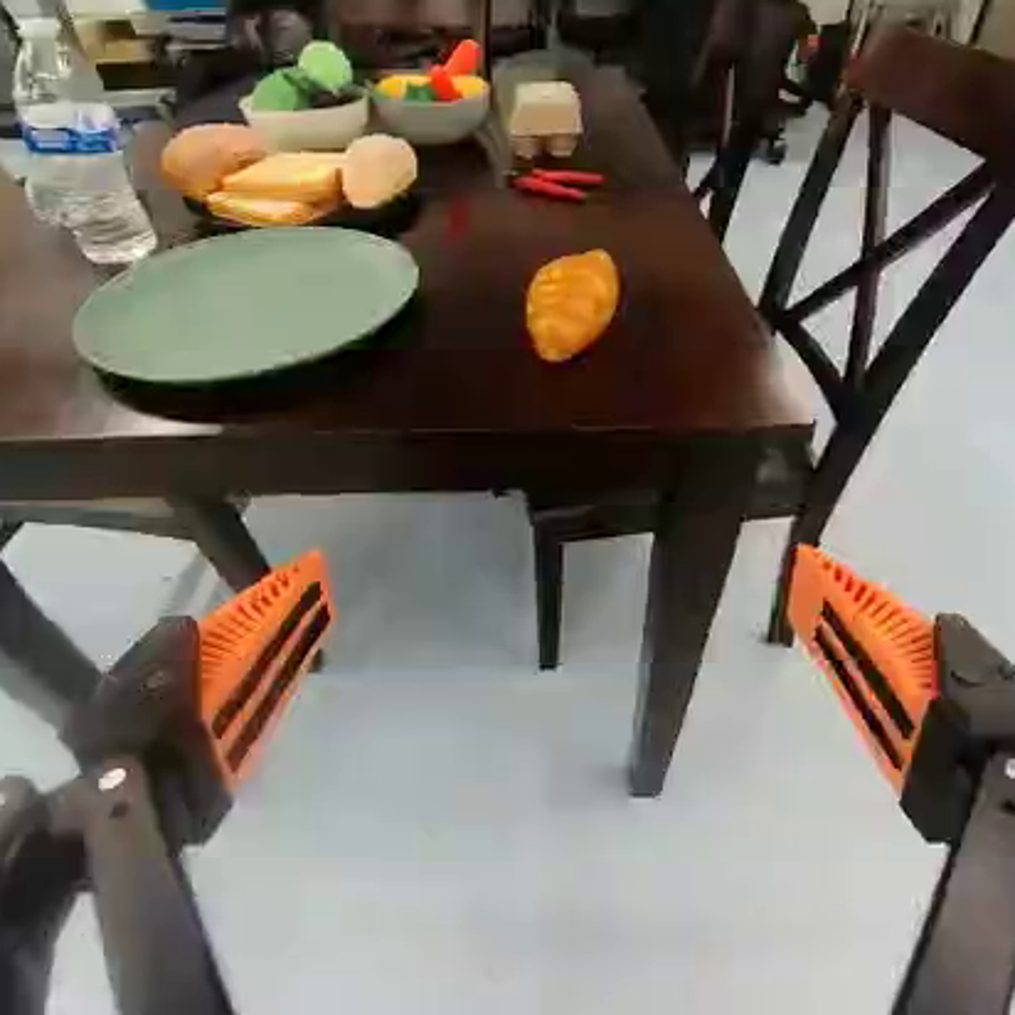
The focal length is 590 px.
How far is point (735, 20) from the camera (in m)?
0.936
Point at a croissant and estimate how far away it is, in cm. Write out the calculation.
Pixel: (572, 306)
Edge pixels: (525, 305), (617, 305)
Size in the image = 617 − 525 = 92 px
Actual size ≈ 7.0 cm
Distance = focal length × actual size ÷ size in the image = 590 × 7.0 ÷ 92 = 44.9 cm
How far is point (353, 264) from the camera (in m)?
0.506
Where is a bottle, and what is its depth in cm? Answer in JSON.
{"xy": [87, 156], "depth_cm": 46.3}
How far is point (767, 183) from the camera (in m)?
2.803
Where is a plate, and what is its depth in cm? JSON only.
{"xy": [252, 306], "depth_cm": 45.4}
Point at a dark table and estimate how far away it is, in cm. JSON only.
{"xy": [461, 380], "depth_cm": 39.8}
